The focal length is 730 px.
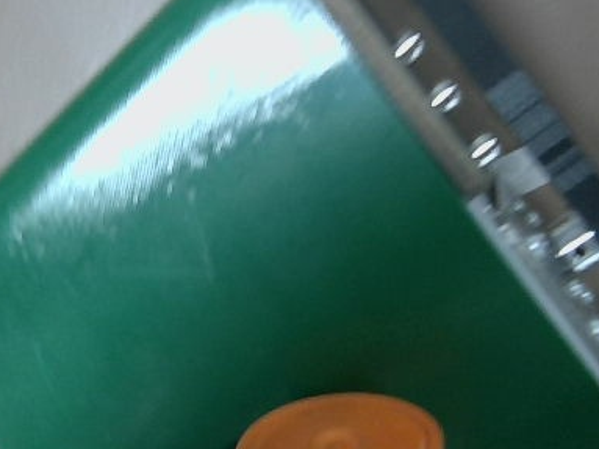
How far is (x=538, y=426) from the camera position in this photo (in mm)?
168

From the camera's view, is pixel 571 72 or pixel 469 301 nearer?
pixel 469 301

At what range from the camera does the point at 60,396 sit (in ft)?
0.60

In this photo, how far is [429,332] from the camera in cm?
16.7

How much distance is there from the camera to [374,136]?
0.16 meters

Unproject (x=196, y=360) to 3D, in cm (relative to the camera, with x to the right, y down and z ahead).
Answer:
(-2.5, 3.3, 17.6)

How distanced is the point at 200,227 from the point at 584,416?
0.10 m

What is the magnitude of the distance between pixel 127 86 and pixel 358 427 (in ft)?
0.30

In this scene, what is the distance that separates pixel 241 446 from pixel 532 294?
0.234 ft

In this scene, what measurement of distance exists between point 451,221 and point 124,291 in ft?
0.26

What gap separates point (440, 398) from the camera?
0.17 m

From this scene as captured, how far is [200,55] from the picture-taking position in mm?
160

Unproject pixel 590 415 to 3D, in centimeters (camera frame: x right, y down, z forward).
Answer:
(6.6, 4.3, 16.5)

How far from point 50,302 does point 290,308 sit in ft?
0.20

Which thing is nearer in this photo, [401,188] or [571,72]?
[401,188]

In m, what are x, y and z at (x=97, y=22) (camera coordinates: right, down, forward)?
(-0.073, -0.073, 0.262)

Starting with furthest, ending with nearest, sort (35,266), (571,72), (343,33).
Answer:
(571,72) > (35,266) > (343,33)

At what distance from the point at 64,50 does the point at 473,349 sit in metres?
0.19

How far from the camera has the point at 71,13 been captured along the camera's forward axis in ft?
0.86

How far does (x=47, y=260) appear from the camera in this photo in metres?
0.18

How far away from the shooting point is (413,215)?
161 millimetres

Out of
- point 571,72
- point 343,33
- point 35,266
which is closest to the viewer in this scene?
point 343,33

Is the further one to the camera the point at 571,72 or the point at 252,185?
the point at 571,72
